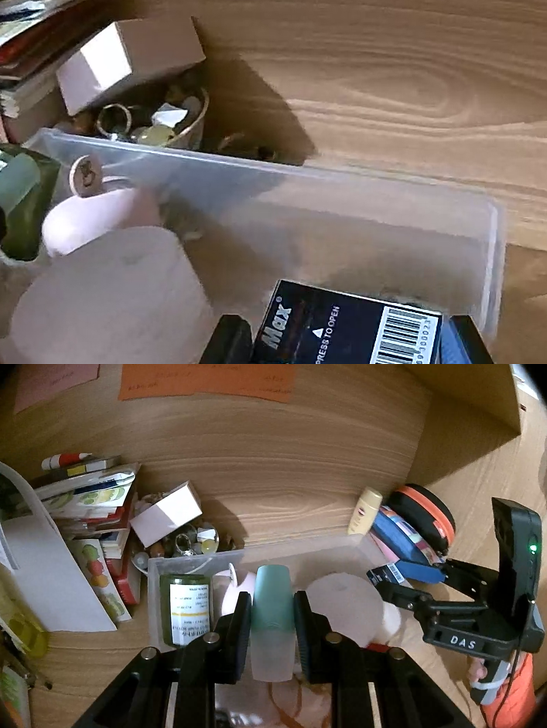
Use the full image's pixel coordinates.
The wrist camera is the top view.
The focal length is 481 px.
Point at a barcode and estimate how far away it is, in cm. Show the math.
Location: (403, 352)
Opposite edges: (374, 346), (431, 361)
Size in pixels = sqrt((431 - 374)**2 + (361 - 346)**2) = 59 px
Actual size ~ 1.5 cm
Distance = focal length * actual size / size in pixels = 481 * 1.5 / 59 = 12.2 cm
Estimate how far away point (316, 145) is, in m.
0.328
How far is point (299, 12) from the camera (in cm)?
27.0
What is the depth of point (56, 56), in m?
0.262
